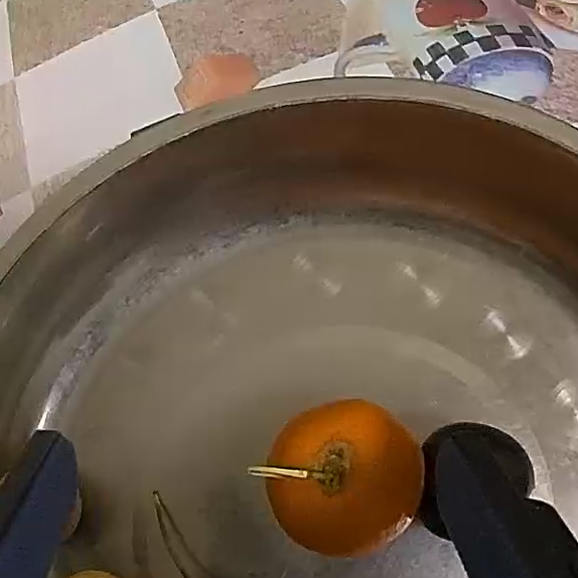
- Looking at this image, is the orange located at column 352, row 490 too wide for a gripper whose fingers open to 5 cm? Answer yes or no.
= no
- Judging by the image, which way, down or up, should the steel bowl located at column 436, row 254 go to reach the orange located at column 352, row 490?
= down
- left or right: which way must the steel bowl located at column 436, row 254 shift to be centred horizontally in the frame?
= left
